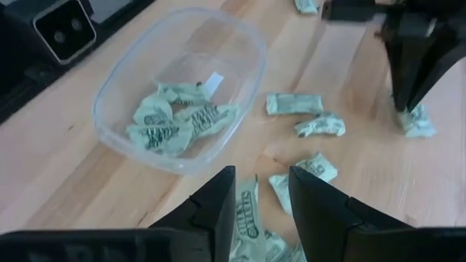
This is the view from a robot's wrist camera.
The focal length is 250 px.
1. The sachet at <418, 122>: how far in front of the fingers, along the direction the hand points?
14.4 cm
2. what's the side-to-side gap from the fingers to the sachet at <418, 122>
right 16.6 cm
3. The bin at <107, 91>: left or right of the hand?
left
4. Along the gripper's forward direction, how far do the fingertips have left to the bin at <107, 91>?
12.2 cm
